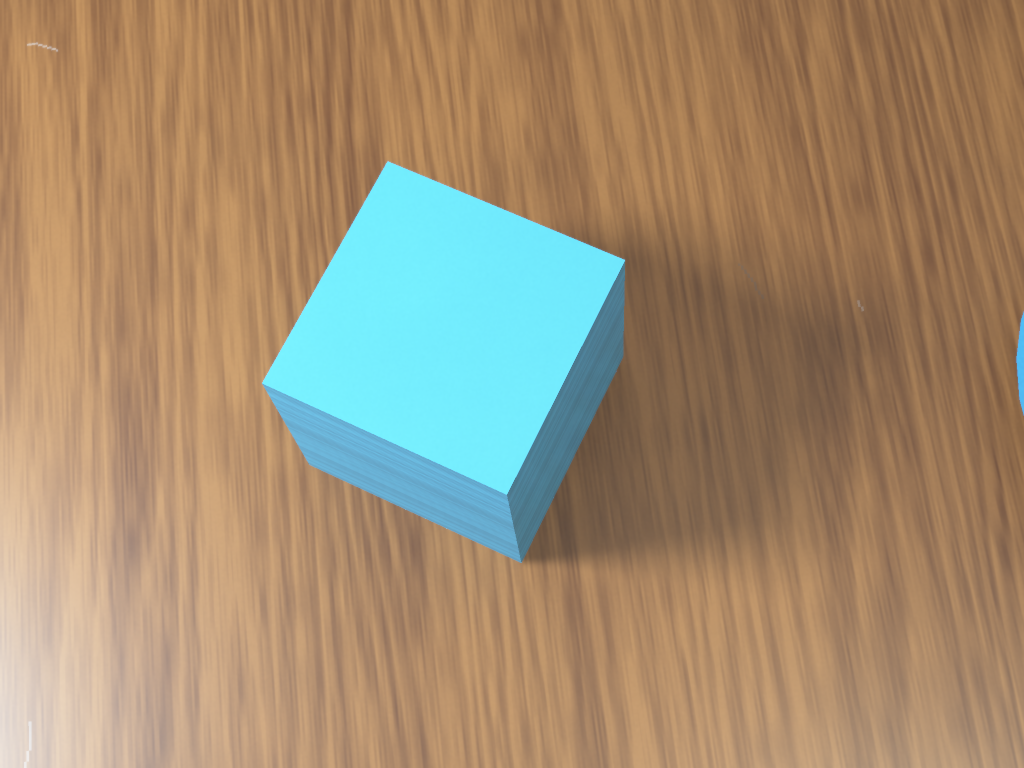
Is the gap between the camera and the cube seen at (452, 359) smaller than 30 in? (yes/no) Yes
I need to know: is pixel (1009, 624) over 7 in from the camera? (yes/no) Yes
How far back is pixel (298, 294) relative to pixel (406, 345), as seen by the camera? Pixel (298, 294) sits 2.4 in further back.
What's the spatial distance between pixel (298, 294) and the cube seen at (452, 359)? approx 2.9 in
Find the depth of pixel (434, 525). Close to 13.3 in.
Could you work out the distance between pixel (434, 525) and pixel (573, 484)? Around 1.2 in, point to point.
